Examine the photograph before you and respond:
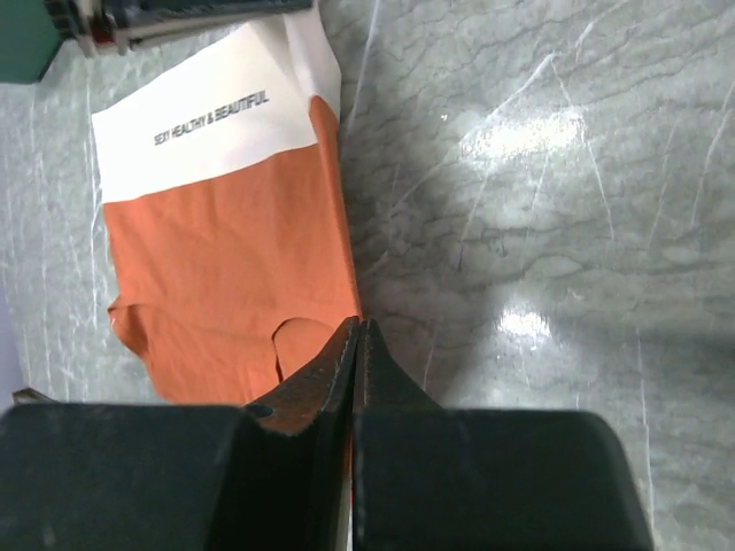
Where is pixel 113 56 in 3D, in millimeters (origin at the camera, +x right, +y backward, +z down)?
(-202, -342, -166)

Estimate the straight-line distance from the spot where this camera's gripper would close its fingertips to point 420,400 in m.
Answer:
0.07

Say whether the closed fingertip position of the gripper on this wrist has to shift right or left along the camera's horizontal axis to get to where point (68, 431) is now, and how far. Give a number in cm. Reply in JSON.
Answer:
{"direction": "left", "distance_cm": 1.7}

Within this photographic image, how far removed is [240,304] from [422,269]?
0.13m

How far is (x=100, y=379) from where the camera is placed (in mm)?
470

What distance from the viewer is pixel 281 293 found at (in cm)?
25.6

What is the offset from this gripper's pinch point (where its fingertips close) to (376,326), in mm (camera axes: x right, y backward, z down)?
(5, 15, -3)

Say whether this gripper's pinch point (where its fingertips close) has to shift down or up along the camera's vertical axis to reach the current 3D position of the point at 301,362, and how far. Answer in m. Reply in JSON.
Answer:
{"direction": "down", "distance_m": 0.032}

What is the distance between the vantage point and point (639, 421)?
0.532 ft

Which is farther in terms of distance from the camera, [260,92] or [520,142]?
[260,92]

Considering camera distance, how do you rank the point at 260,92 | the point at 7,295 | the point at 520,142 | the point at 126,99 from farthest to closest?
1. the point at 7,295
2. the point at 126,99
3. the point at 260,92
4. the point at 520,142

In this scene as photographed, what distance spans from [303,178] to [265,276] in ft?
0.21

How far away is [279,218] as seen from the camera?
0.25m

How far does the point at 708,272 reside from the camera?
0.14 metres

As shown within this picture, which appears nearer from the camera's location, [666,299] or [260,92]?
[666,299]

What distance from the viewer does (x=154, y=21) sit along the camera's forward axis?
0.522 ft

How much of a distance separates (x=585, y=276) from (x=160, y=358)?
0.31 metres

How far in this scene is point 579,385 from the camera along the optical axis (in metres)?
0.17

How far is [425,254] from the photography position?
0.671ft

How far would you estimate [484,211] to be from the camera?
18.4 cm

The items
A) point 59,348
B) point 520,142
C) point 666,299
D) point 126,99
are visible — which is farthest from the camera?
point 59,348

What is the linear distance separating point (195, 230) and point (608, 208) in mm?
244

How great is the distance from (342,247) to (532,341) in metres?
0.09

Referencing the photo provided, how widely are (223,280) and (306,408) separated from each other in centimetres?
22.6

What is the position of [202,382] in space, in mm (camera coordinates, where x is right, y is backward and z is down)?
(-123, -317, 78)

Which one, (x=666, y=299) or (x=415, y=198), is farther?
(x=415, y=198)

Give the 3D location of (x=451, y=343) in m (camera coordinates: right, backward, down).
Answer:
(0.034, -0.204, 0.032)
